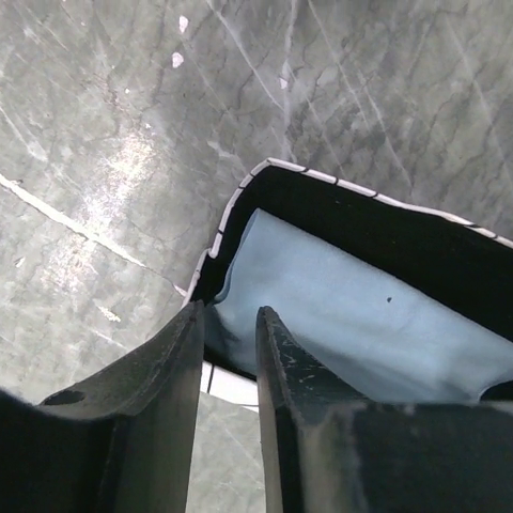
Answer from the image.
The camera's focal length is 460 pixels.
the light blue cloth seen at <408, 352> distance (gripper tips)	8.5 cm
